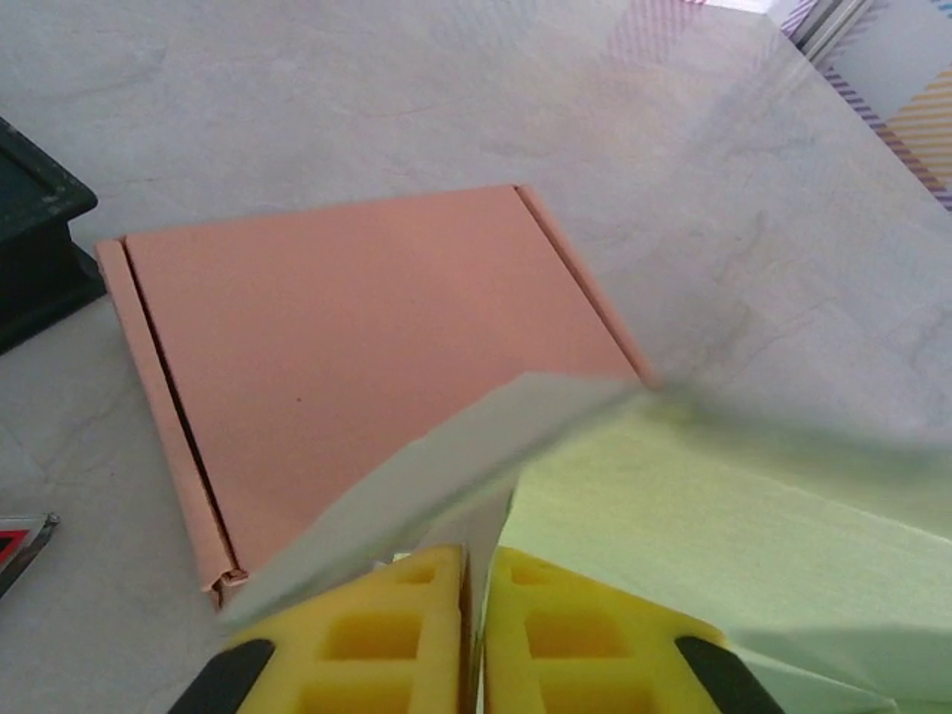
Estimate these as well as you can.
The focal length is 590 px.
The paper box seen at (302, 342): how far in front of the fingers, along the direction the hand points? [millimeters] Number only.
82

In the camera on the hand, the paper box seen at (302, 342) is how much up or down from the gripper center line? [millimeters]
up 4

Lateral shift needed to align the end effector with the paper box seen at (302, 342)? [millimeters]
left 47

